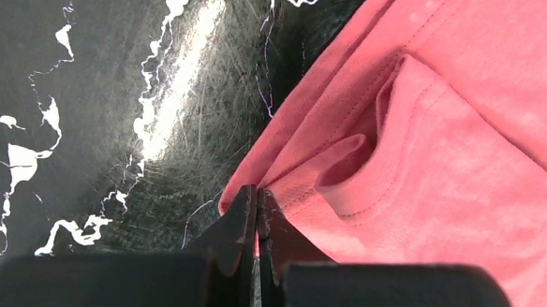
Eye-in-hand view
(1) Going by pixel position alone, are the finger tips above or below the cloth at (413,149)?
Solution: Below.
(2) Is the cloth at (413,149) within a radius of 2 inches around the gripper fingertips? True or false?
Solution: False.
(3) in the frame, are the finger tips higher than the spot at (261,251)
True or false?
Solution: True.
